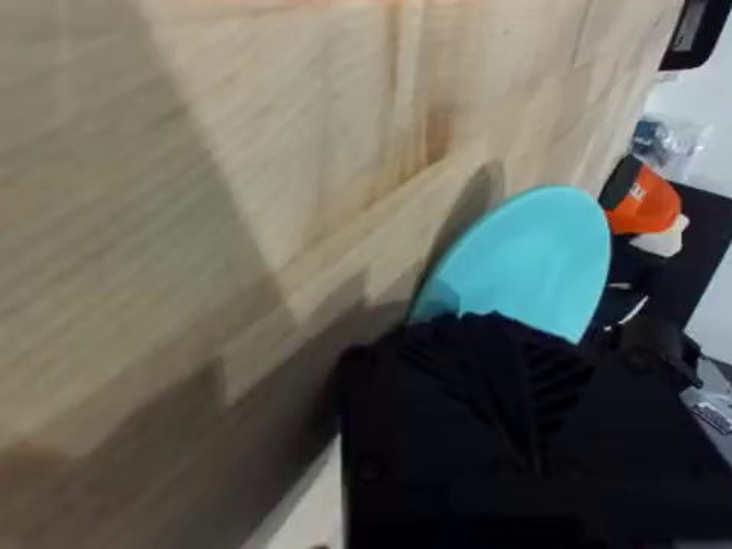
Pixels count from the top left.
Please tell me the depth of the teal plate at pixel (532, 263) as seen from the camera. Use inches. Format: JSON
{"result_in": 8.5}
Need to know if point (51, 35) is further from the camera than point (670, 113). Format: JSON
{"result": false}
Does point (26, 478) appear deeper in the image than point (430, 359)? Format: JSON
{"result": false}
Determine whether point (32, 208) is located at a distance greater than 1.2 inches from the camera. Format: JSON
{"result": true}
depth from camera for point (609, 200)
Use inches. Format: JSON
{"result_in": 31.7}
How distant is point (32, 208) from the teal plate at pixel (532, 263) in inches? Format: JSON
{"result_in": 7.3}
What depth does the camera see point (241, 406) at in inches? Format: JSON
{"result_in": 4.5}
